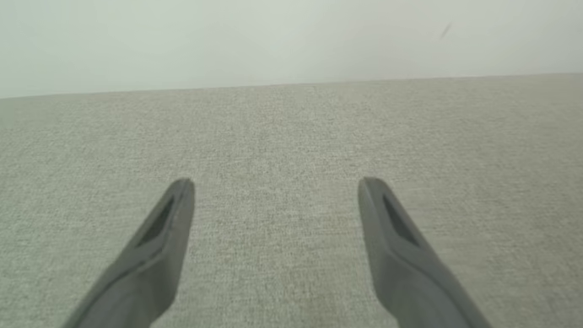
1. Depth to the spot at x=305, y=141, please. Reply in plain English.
Looks like 261mm.
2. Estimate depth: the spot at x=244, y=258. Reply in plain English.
Around 177mm.
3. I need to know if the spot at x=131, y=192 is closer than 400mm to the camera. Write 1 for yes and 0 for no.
1
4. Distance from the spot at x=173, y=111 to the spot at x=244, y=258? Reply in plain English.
~169mm
